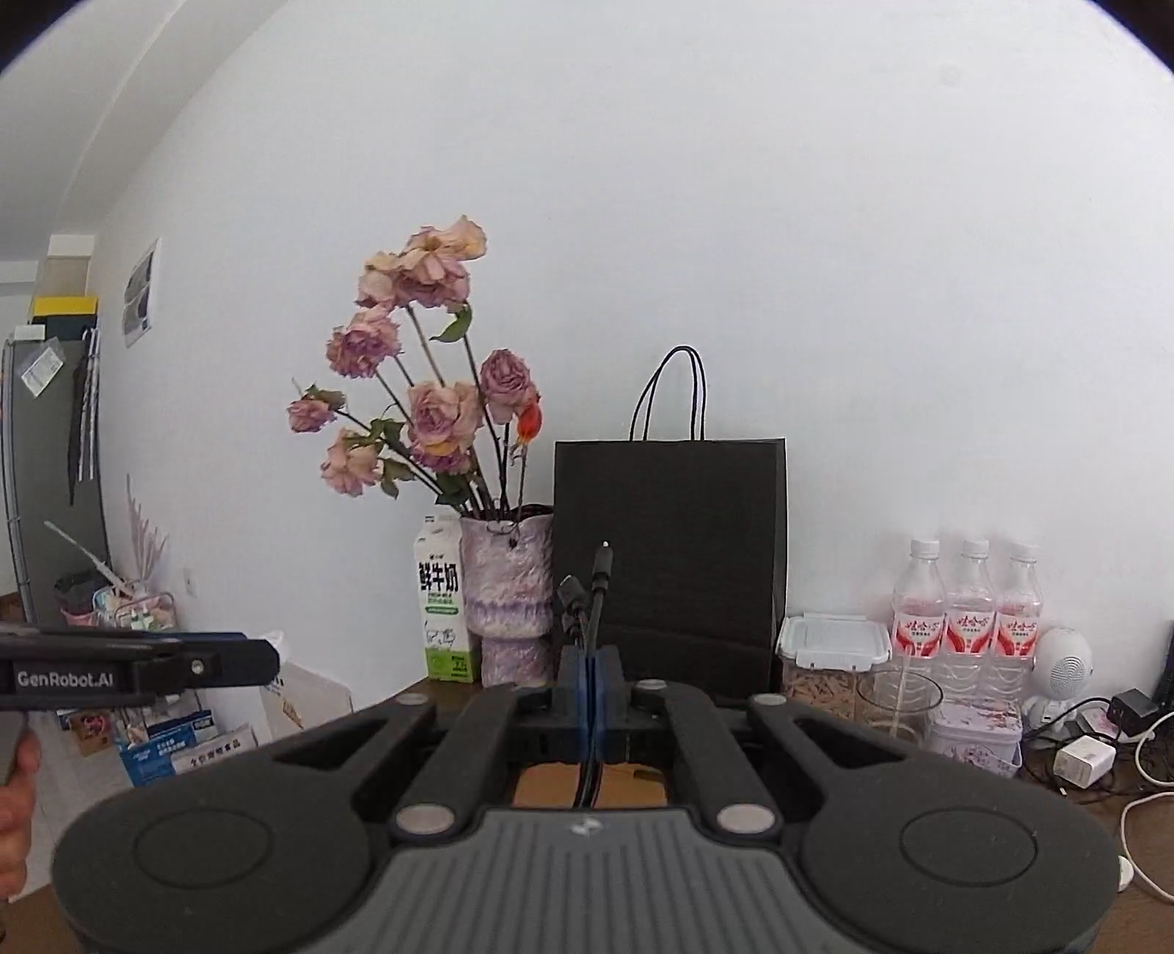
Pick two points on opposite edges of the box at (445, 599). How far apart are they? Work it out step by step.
Actual span ≈ 23.5 cm
Opposite edges: (436, 515), (455, 681)
Span in pixels = √((455 − 436)² + (681 − 515)²) = 167 px
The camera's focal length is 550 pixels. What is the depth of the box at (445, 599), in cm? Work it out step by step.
Distance = focal length × actual span / span in pixels = 550 × 23.5 / 167 = 77.4 cm
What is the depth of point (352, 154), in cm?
80.9
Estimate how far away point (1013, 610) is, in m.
0.45
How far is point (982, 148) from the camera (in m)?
0.40
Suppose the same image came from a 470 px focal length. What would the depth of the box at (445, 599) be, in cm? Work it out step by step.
Distance = focal length × actual span / span in pixels = 470 × 23.5 / 167 = 66.1 cm
